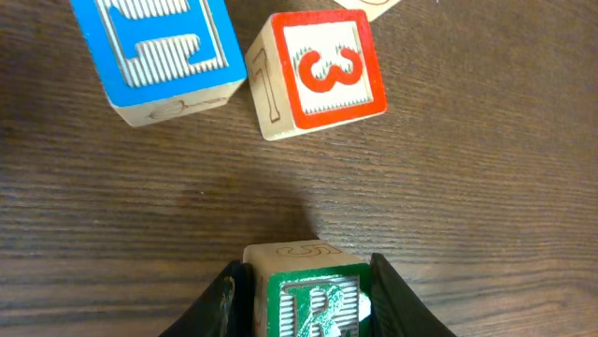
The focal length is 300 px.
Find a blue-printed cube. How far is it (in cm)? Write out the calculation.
Position in the image: (163, 42)
Opposite edges: (95, 65), (233, 30)
Apparent size = sqrt((233 - 95)^2 + (65 - 30)^2) = 142 px
Physical size ≈ 3.0 cm
Distance from the camera = focal length * physical size / apparent size = 300 * 3.0 / 142 = 6.3 cm
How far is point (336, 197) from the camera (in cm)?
11.8
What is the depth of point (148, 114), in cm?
7.8
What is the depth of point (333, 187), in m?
0.118
